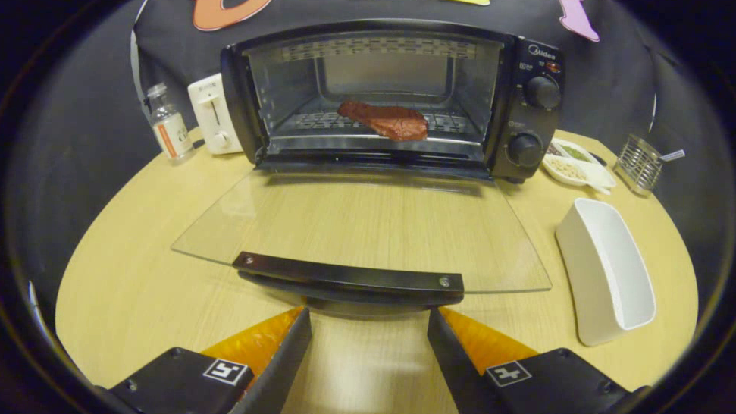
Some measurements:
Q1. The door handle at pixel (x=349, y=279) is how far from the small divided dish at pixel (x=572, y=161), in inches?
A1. around 15.6 inches

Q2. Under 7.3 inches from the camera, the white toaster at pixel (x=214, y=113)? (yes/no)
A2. no

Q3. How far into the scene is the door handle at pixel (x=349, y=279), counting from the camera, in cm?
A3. around 12.7 centimeters

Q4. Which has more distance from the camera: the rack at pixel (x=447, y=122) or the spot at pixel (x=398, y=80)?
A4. the spot at pixel (x=398, y=80)

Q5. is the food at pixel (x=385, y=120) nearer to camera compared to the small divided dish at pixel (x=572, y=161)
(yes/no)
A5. yes

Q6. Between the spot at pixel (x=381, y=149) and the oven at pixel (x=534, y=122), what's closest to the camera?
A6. the oven at pixel (x=534, y=122)

